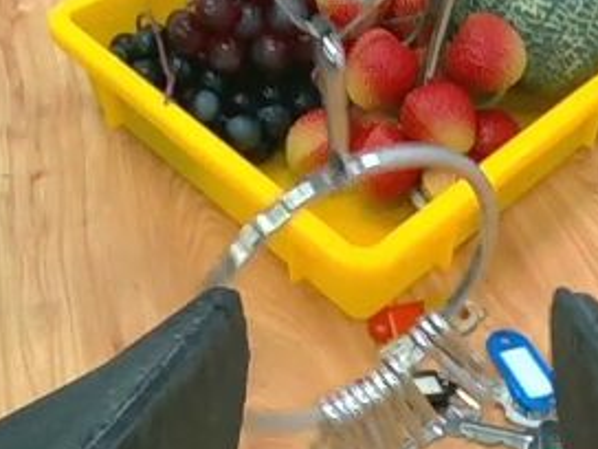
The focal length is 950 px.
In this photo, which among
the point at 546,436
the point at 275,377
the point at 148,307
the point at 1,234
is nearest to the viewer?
the point at 546,436

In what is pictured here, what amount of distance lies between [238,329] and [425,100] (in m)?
0.322

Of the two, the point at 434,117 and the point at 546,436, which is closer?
the point at 546,436

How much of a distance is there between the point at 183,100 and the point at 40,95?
0.115 m

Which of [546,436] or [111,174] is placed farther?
[111,174]

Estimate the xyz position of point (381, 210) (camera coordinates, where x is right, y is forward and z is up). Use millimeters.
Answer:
(44, 491, 8)

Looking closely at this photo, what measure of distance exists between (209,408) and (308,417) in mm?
287

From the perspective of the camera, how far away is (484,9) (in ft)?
1.576

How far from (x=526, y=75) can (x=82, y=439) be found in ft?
1.440

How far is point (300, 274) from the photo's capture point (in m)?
0.451

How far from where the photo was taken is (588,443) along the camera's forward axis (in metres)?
0.124

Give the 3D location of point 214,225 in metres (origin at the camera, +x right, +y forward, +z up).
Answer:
(-0.042, 0.493, 0.000)

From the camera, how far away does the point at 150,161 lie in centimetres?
52.5

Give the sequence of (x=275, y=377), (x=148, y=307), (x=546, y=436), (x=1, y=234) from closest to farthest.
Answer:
(x=546, y=436)
(x=275, y=377)
(x=148, y=307)
(x=1, y=234)

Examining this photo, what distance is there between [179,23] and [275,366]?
7.23 inches

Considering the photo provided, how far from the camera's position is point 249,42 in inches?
19.22

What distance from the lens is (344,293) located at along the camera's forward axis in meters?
0.436

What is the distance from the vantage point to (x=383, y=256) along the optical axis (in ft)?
1.309

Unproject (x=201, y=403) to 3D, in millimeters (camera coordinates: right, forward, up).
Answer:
(-12, 121, -23)

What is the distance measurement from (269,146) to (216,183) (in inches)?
1.83

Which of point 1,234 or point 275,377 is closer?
point 275,377

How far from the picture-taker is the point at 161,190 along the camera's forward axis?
1.674ft

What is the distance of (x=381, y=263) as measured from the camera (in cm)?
39.7
